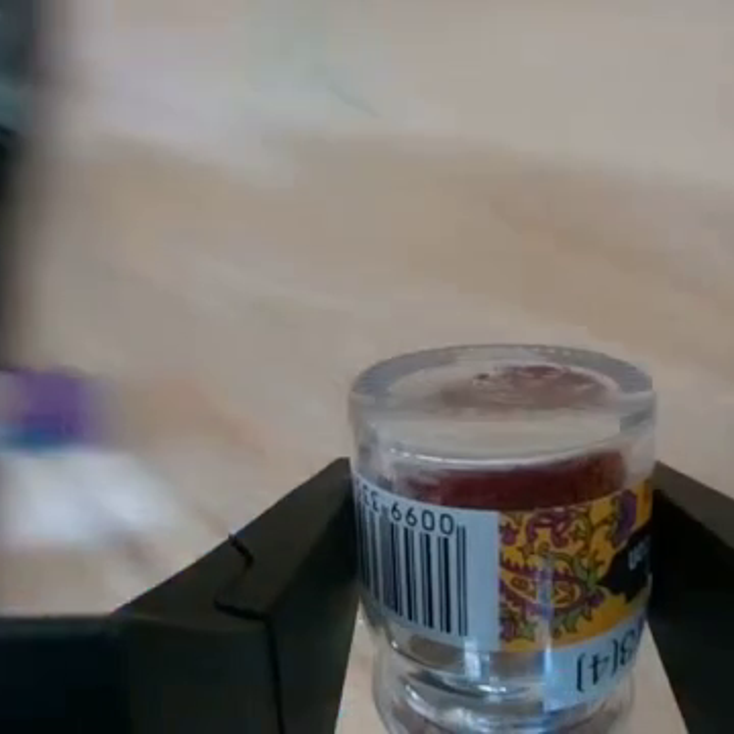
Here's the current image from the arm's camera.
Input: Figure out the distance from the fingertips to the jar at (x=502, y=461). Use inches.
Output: It's 1.4 inches.
